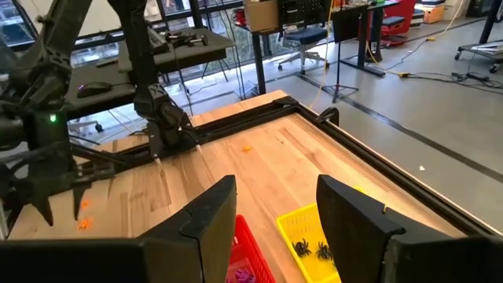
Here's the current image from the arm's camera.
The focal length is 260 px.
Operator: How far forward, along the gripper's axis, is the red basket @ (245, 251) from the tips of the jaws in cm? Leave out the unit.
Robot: 21.9
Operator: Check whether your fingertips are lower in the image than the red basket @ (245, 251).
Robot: no
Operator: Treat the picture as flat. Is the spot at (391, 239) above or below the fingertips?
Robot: below
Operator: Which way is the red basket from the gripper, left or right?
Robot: left
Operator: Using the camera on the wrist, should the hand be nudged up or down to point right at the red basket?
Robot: down
